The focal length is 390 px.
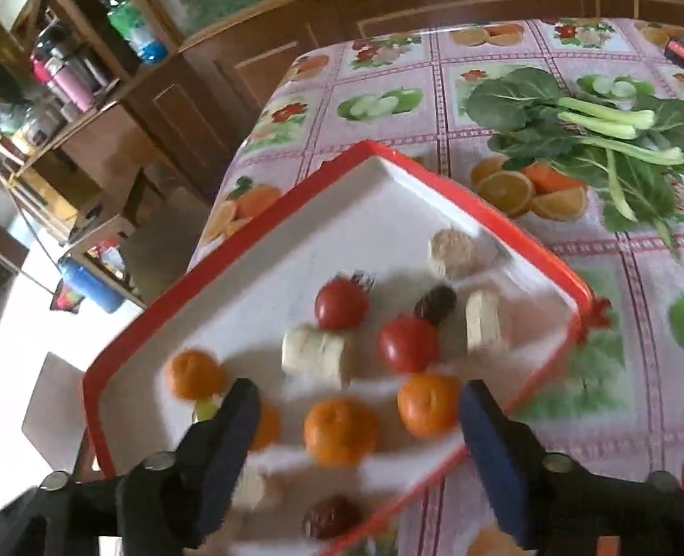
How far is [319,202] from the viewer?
284mm

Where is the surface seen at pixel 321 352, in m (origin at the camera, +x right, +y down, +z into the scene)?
(-0.011, 0.038, 0.197)

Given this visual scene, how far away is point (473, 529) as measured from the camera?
0.153 m

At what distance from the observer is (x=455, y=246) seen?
21.3 centimetres

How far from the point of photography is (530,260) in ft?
0.654

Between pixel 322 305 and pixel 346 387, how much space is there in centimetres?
4.7

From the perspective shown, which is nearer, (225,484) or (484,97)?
(225,484)

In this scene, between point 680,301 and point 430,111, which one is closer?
point 680,301

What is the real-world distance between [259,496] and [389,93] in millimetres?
358

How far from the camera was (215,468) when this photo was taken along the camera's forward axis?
0.080 metres

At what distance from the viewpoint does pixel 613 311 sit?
18.0 centimetres

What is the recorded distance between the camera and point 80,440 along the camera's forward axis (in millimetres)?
643

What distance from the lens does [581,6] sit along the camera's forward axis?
0.740 meters

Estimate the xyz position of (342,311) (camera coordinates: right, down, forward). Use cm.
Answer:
(0.0, 1.8, 20.8)

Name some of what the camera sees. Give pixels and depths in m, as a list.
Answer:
- dark date [436, 303]: 0.207 m
- tomato [408, 344]: 0.184 m

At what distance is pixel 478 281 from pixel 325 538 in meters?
0.166

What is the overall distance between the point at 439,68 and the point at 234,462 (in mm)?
391

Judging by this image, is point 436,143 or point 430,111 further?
point 430,111
